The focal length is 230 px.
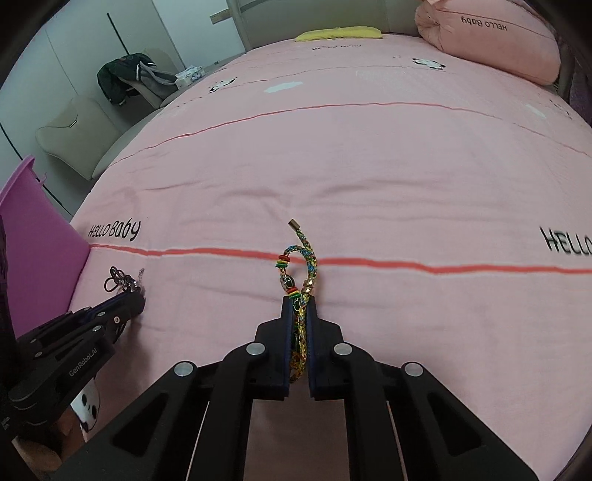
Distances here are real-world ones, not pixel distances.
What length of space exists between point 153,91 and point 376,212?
4.782 ft

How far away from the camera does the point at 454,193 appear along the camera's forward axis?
0.143 m

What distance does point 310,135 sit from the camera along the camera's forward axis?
22.3cm

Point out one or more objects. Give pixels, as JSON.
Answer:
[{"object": "multicoloured braided bracelet", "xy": [302, 266]}]

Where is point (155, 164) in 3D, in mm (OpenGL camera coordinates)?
(-230, 142, -297)

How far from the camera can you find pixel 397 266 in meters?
0.127

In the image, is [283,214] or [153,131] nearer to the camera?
[283,214]

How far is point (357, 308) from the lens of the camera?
0.119 meters

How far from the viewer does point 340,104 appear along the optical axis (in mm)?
258

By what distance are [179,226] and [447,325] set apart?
223 mm

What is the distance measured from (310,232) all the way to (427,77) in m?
0.430

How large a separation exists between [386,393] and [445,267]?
89 millimetres

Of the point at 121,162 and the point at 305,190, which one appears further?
the point at 121,162

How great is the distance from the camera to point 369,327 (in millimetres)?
112

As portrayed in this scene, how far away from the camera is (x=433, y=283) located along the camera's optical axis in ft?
0.377

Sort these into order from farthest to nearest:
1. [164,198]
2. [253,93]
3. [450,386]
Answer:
1. [253,93]
2. [164,198]
3. [450,386]

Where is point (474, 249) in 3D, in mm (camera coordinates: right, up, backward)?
(116, 2, -116)

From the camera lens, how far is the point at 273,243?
155 mm
